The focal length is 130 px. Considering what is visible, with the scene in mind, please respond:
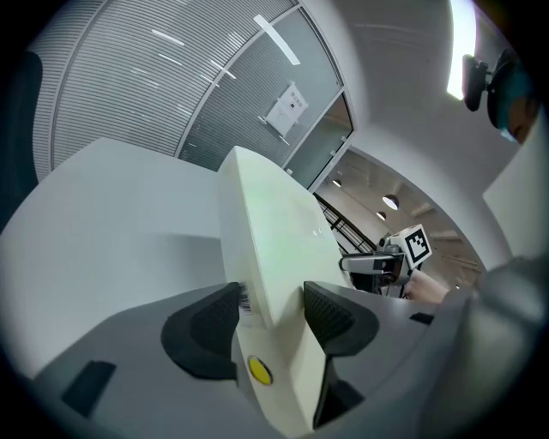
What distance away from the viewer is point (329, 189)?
5574mm

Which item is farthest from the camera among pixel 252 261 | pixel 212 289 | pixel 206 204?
pixel 206 204

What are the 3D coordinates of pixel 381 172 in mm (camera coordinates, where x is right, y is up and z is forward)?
(3114, 1373, 2974)

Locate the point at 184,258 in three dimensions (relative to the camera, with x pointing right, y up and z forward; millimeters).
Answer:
(-159, -69, 202)

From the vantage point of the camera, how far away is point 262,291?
0.086 meters

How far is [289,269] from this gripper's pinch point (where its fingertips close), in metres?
0.012

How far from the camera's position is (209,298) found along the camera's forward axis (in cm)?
6.1

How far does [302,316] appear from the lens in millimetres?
95

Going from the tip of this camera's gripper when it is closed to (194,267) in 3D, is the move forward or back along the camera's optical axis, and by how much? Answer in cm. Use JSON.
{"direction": "forward", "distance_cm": 9.1}

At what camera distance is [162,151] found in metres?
0.728

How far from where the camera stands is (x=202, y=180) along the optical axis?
19.20 inches

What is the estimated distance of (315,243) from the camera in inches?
5.92

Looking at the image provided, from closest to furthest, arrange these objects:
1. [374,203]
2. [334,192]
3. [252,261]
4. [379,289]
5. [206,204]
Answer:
[252,261]
[379,289]
[206,204]
[374,203]
[334,192]

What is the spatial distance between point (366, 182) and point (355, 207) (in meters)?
1.379

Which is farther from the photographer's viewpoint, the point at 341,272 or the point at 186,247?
the point at 186,247

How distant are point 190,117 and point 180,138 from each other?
0.172 metres

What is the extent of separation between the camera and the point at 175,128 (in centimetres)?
68.1

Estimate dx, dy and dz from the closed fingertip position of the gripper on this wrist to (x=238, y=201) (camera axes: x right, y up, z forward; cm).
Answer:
(-4.0, 7.0, 0.4)

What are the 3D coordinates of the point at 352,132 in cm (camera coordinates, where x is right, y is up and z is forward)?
(143.5, 160.3, 187.7)

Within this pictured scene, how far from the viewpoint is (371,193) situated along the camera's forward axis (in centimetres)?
400.2

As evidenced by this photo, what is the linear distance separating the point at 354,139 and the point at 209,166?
8.379 feet

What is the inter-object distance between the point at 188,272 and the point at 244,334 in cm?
15.5

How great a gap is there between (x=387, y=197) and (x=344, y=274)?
3914 millimetres

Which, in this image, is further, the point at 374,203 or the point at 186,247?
the point at 374,203

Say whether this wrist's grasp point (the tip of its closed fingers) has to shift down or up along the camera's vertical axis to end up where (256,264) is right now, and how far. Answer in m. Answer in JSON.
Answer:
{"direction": "up", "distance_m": 0.020}

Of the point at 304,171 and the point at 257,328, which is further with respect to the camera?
the point at 304,171

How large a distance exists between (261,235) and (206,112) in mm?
1157
